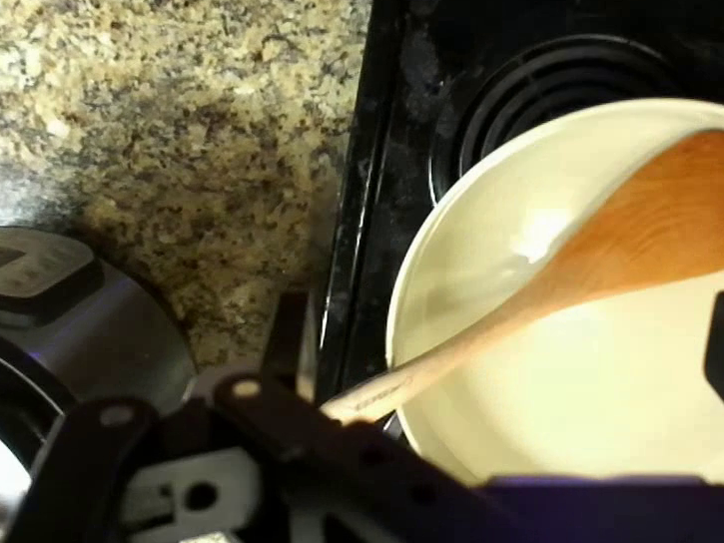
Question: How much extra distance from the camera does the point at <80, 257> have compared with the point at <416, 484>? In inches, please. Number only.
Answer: 15

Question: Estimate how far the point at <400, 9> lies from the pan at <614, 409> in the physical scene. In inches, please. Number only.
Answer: 11

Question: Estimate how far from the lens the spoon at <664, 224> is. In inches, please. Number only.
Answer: 17

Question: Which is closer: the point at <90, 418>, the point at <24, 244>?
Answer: point at <90, 418>

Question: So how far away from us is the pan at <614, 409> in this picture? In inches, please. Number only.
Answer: 19

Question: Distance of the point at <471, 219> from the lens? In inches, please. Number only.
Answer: 17

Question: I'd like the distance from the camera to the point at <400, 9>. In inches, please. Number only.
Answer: 17

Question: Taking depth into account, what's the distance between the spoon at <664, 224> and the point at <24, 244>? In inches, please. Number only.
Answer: 15

